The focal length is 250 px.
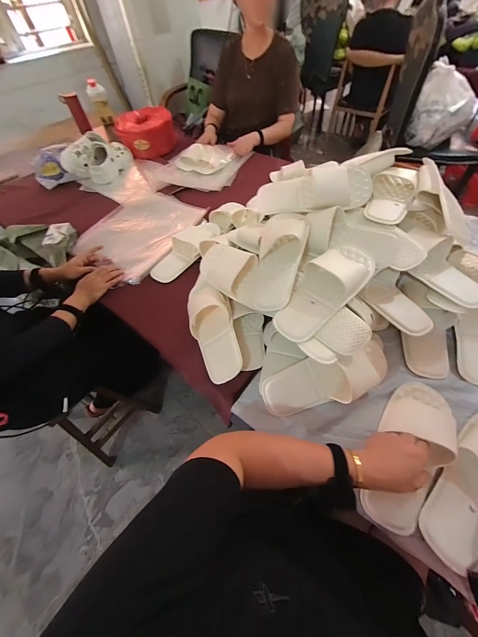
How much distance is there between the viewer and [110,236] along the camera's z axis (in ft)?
2.71

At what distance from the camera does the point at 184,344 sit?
632 millimetres

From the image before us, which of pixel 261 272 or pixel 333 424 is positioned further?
pixel 261 272

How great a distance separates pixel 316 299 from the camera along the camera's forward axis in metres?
0.51

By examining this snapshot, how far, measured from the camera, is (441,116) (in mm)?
1447

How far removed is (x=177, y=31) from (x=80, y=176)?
1647 mm

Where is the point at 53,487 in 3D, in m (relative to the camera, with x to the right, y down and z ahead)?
(-0.767, 0.698, 1.014)

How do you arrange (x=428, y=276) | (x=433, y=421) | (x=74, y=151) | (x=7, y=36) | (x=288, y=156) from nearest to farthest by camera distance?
(x=433, y=421), (x=428, y=276), (x=74, y=151), (x=288, y=156), (x=7, y=36)

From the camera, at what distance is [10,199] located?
3.424 ft

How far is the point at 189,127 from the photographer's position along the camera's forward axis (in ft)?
6.02

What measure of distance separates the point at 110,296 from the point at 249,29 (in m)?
1.36

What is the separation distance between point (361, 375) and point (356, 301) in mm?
162

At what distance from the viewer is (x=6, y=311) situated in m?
0.74

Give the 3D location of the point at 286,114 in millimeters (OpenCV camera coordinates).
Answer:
(231, -986, 1189)

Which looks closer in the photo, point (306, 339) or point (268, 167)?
point (306, 339)

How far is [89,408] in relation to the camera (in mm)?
965

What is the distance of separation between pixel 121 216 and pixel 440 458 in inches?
43.03

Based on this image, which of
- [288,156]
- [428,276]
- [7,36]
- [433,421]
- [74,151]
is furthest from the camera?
[7,36]

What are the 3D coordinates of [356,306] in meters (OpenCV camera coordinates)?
(0.259, -0.026, 0.540)

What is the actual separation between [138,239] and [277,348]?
1.959 ft

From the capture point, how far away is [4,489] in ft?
3.37

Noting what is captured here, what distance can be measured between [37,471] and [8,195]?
1167 millimetres

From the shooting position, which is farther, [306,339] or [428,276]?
[428,276]
